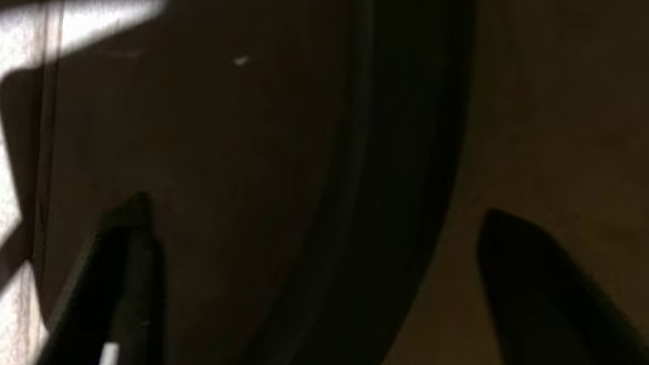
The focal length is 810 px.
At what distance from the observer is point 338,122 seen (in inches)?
4.91

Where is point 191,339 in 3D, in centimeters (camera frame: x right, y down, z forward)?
(-2.3, 2.7, 13.4)

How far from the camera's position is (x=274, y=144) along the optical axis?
124 millimetres

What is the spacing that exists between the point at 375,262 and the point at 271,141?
2.6cm

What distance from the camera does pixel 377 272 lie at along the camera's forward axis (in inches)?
5.14

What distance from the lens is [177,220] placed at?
13.0 centimetres

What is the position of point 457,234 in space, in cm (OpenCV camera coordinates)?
(2.2, 0.9, 13.7)

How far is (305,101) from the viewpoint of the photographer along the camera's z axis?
12.2 centimetres

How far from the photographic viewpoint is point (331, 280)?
5.14 inches

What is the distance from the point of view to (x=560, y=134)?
0.428 ft

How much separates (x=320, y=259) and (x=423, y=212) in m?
0.02

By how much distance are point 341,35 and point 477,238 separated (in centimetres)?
4.3

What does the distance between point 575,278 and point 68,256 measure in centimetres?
8.1

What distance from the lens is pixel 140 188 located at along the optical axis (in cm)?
12.6

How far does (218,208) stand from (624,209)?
0.223 feet

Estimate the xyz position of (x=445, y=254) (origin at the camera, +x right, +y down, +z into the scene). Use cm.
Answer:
(2.0, 1.2, 13.8)

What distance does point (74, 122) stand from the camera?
0.391 ft
